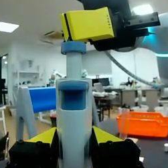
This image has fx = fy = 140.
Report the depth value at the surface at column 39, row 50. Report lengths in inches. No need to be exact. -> Estimated at 203 in.
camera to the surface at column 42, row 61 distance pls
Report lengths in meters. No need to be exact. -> The camera is 5.24 m from the surface at column 42, row 61.
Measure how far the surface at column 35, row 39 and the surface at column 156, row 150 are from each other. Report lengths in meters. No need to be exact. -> Looks like 4.88 m.
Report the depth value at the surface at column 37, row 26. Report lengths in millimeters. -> 3505 mm or so.
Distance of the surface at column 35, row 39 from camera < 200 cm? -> No
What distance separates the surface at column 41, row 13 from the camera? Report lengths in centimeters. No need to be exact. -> It's 284 cm away.
